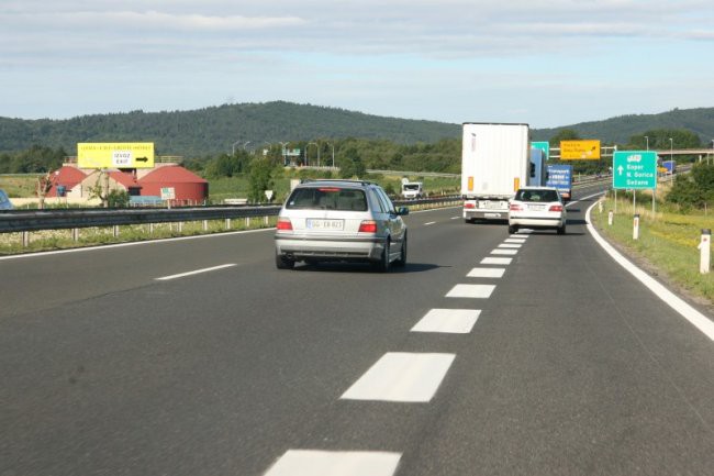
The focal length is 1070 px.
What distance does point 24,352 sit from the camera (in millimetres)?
7906

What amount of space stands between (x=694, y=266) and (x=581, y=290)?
160 inches

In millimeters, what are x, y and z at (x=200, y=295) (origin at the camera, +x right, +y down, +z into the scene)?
(-1773, 647, 12109)

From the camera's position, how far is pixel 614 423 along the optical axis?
5.83 m

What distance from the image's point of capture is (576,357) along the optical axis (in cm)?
816

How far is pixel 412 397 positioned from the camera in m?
6.47

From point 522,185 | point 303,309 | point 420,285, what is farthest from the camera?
point 522,185

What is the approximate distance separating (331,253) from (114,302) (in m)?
4.85

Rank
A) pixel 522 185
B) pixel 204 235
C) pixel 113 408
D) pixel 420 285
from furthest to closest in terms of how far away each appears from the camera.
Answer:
pixel 522 185 → pixel 204 235 → pixel 420 285 → pixel 113 408

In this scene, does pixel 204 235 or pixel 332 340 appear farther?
pixel 204 235

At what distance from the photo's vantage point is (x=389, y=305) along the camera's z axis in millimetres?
11609

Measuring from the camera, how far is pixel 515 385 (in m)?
6.96

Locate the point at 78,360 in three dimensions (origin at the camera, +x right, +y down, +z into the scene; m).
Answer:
(-1.98, 0.87, 7.61)

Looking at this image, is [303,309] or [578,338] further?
[303,309]

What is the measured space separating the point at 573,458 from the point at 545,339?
418 cm

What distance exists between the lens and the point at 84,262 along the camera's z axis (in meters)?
17.3

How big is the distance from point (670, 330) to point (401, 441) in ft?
17.5

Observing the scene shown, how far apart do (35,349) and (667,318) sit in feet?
20.5

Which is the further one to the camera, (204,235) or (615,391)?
(204,235)

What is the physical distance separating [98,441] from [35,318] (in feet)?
16.2

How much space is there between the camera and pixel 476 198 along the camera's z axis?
128 ft

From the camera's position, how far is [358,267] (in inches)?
680

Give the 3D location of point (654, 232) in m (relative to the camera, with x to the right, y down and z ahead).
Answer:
(10.66, -0.20, 38.34)
